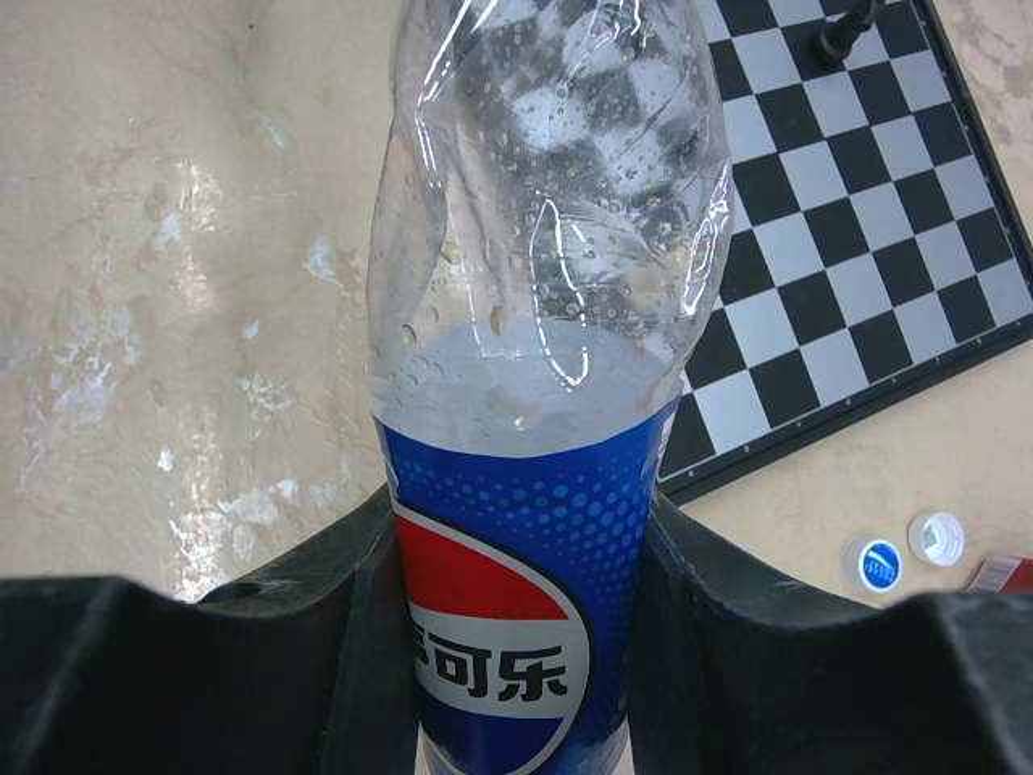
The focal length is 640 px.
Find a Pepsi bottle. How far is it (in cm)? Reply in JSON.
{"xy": [554, 218], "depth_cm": 8.2}
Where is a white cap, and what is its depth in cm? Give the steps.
Pixel: (938, 533)
Endpoints: (936, 512), (936, 565)
Apparent size = 565 - 512 = 53 px
Physical size ≈ 3.1 cm
Distance = focal length * physical size / apparent size = 640 * 3.1 / 53 = 37.4 cm
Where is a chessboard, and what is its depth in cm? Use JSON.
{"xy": [877, 275], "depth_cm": 36.7}
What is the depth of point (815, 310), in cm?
35.3
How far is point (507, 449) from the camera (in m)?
0.083
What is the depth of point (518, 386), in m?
0.081
